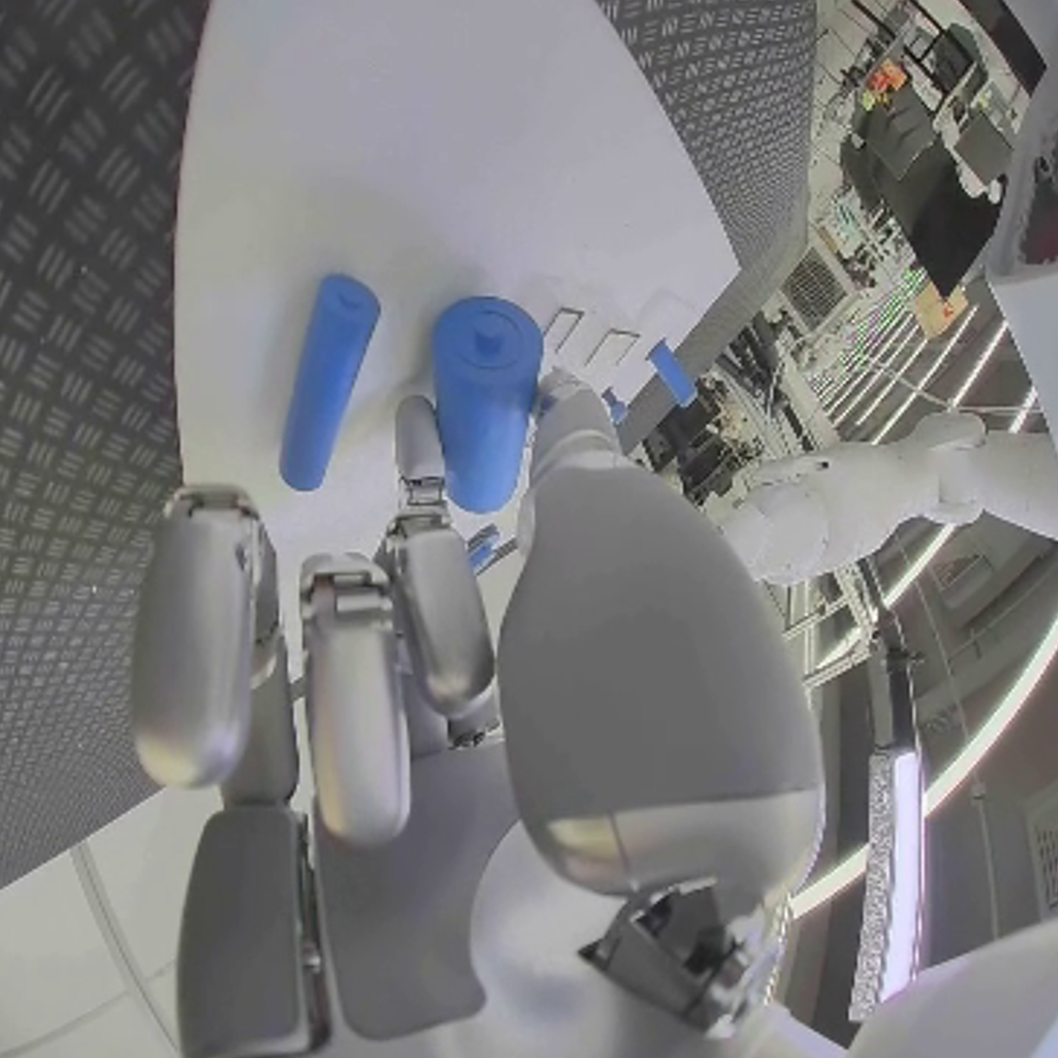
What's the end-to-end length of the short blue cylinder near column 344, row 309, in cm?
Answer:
4.8 centimeters
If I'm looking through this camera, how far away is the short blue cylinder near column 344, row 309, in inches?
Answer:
2.9 inches
